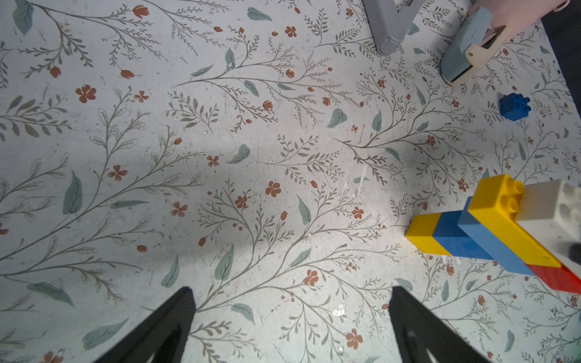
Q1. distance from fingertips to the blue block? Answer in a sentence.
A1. Right now, the blue block is 0.181 m from the gripper tips.

